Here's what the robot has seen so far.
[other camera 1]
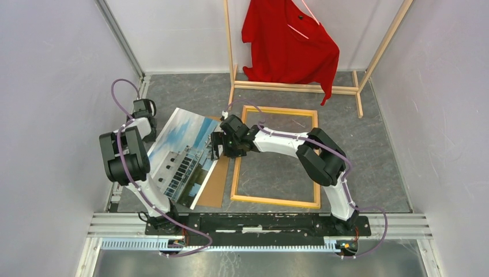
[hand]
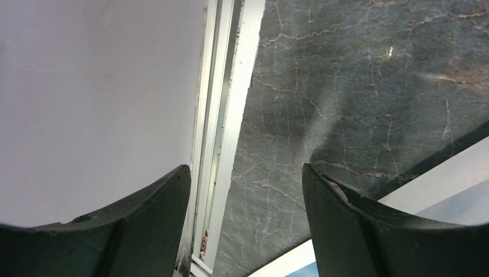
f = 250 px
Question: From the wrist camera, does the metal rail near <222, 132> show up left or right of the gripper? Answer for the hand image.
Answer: left

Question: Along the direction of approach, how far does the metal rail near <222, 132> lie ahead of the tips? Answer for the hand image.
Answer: approx. 5.9 centimeters

